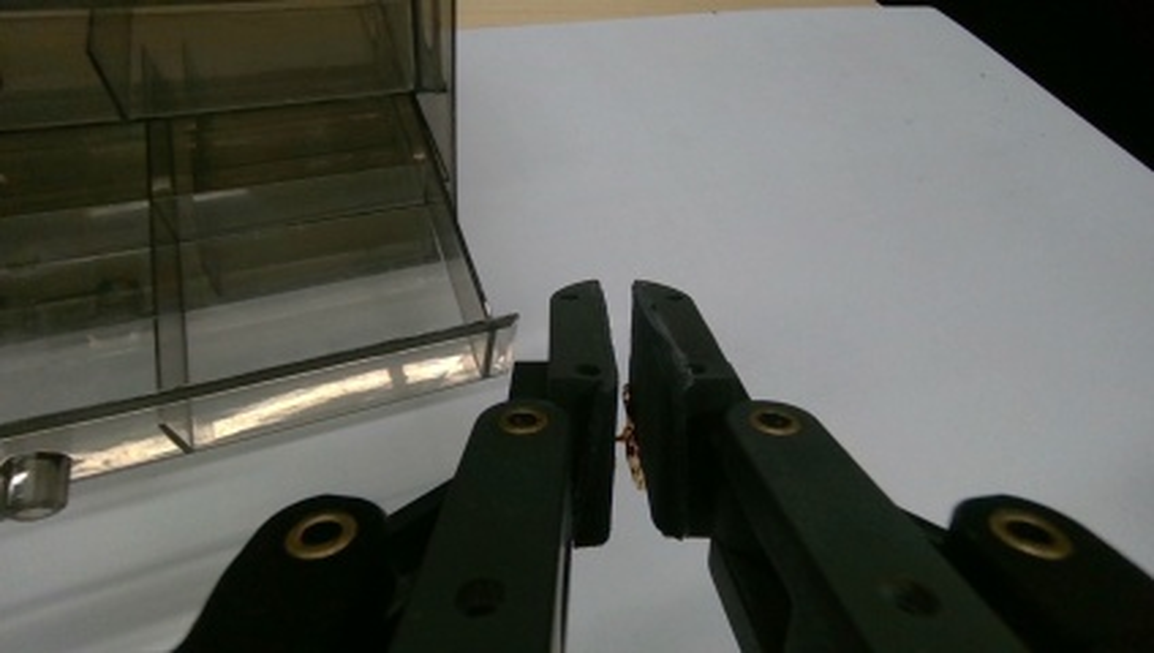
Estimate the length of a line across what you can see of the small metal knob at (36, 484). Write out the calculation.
Real size: about 1.2 cm
Opposite edges: (36, 453), (36, 518)
Apparent size = 518 - 453 = 65 px
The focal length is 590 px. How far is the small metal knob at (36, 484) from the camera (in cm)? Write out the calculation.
Depth = focal length * real size / apparent size = 590 * 1.2 / 65 = 10.9 cm
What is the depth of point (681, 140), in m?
0.289
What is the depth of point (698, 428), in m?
0.082
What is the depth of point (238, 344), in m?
0.189
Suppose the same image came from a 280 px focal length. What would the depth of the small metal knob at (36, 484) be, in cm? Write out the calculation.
Depth = focal length * real size / apparent size = 280 * 1.2 / 65 = 5.2 cm
